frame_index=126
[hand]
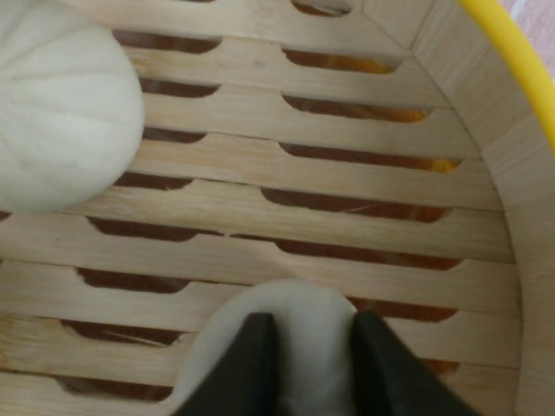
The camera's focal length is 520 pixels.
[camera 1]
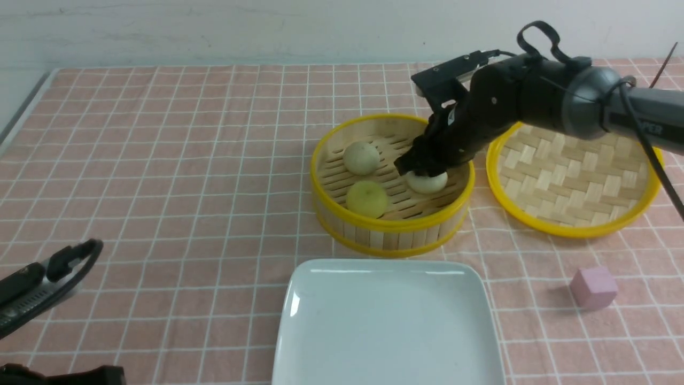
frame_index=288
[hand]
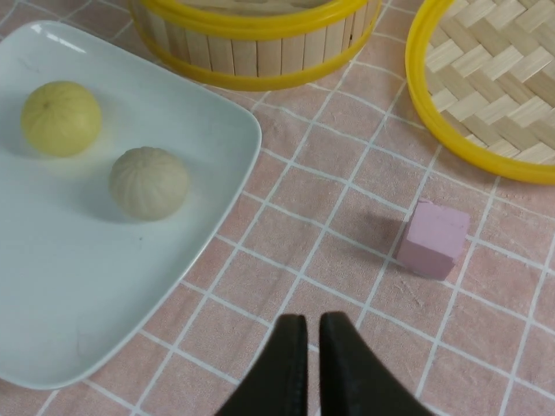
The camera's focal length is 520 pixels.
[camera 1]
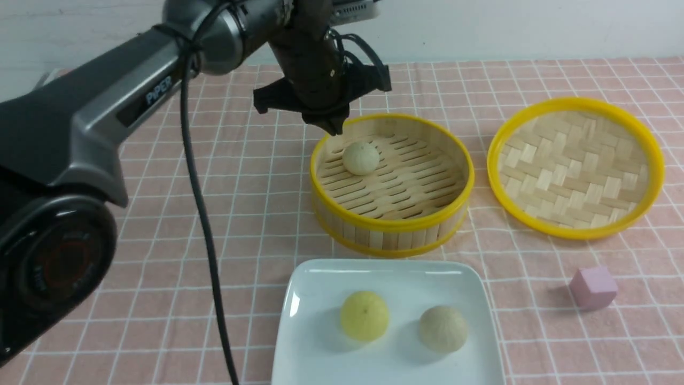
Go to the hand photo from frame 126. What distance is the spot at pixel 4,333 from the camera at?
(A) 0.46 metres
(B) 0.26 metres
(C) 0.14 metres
C
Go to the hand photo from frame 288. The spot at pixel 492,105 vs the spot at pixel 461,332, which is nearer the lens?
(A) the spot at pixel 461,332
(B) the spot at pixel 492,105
A
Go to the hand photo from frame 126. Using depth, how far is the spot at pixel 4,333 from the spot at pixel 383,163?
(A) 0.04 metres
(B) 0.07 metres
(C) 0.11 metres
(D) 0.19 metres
C
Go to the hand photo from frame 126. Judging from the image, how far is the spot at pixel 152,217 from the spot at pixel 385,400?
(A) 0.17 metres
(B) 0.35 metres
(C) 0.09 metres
C
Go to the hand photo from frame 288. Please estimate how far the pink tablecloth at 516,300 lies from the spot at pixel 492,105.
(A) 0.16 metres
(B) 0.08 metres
A
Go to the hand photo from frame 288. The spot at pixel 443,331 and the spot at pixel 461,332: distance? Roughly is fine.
0.01 metres
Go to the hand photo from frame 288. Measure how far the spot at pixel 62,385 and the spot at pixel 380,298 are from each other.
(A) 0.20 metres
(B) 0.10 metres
A
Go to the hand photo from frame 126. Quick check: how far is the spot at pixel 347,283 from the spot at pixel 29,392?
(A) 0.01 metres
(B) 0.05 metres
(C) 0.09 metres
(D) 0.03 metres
C
